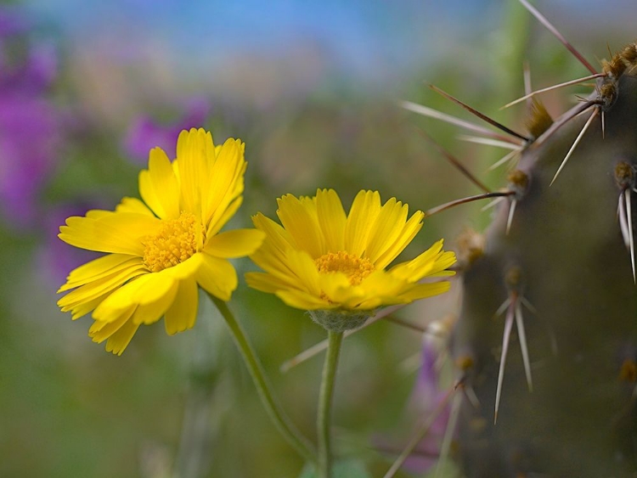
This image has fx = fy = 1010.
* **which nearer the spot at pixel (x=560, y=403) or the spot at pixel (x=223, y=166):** spot at pixel (x=223, y=166)
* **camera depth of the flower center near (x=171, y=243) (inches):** 7
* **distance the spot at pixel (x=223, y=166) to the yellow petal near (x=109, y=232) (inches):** 1
